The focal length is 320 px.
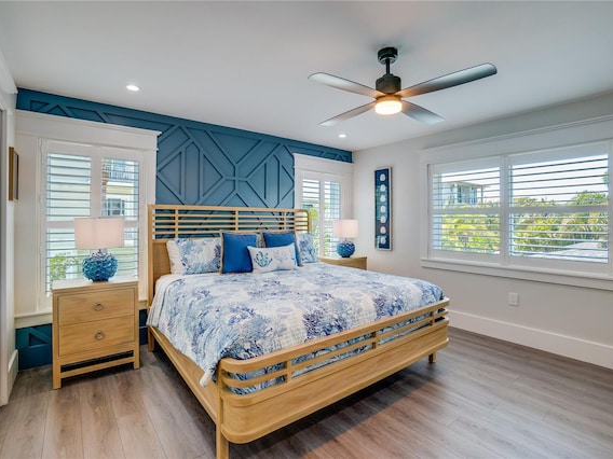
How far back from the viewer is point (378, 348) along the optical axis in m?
2.35

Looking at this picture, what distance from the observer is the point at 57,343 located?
2.61m

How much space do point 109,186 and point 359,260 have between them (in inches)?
129

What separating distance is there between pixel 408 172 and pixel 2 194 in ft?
14.4

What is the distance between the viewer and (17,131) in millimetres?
2908

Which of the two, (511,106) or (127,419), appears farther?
(511,106)

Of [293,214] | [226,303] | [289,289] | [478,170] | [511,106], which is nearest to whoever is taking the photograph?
[226,303]

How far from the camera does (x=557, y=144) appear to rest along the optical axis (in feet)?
10.9

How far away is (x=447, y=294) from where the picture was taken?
4208 millimetres

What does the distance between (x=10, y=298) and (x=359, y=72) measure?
3420 mm

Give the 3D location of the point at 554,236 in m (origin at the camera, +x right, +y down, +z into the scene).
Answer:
(2.58, 0.07, 3.36)

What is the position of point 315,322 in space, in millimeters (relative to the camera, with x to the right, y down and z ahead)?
(59, 590, 2049)

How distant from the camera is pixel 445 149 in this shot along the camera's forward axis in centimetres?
421

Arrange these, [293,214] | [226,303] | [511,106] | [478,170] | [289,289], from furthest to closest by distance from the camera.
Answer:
[293,214], [478,170], [511,106], [289,289], [226,303]

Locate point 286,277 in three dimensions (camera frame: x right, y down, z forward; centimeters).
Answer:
(-19, 46, 312)

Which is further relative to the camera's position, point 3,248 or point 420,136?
point 420,136

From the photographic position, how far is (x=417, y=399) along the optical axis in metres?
2.45

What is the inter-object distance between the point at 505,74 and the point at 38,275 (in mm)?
4472

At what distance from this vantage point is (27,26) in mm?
2020

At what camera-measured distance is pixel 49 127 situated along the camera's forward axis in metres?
3.03

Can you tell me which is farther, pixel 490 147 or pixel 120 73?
pixel 490 147

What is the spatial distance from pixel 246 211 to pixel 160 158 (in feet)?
3.97

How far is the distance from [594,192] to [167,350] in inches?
166
